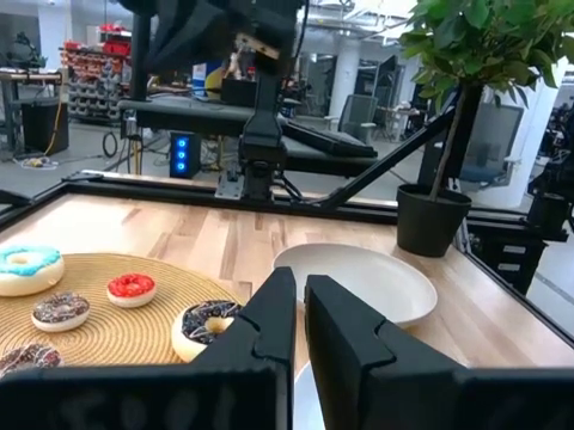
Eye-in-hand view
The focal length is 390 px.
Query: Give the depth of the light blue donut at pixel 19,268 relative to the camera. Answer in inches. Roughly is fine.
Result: 16 in.
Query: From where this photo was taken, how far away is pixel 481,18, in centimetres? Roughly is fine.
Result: 55 cm.
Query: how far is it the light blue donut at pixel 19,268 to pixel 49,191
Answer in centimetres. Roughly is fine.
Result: 42 cm.
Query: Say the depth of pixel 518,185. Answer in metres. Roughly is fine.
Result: 3.93 m.
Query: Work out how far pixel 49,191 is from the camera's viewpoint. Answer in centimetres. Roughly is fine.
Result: 77 cm.
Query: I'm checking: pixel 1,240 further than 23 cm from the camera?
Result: Yes.
